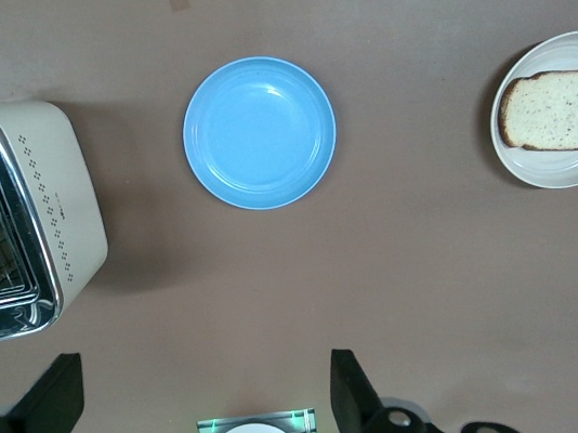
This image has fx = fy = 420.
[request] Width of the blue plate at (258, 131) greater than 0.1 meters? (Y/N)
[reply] Y
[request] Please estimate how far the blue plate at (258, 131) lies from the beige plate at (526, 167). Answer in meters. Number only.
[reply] 0.368
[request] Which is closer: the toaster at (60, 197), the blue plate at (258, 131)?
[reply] toaster
